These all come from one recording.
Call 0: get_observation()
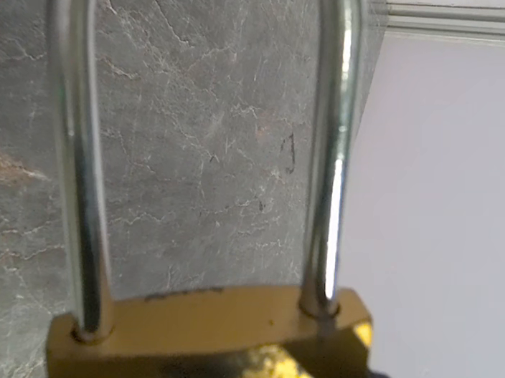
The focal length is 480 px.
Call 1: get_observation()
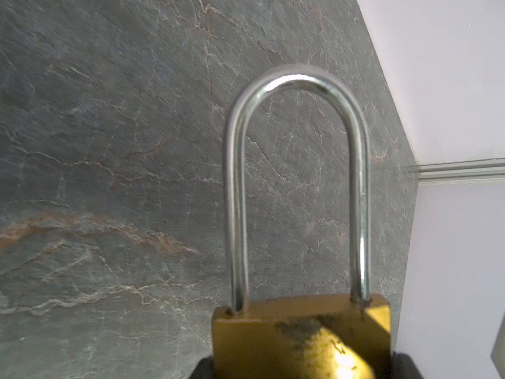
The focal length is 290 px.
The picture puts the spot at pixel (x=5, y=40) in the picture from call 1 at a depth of 15 cm.
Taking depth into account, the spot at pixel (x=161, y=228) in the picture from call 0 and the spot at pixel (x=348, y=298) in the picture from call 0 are 21 cm apart.
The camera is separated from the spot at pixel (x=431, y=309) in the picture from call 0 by 67 cm.
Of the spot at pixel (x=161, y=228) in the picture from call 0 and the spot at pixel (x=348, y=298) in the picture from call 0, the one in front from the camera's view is the spot at pixel (x=348, y=298) in the picture from call 0.
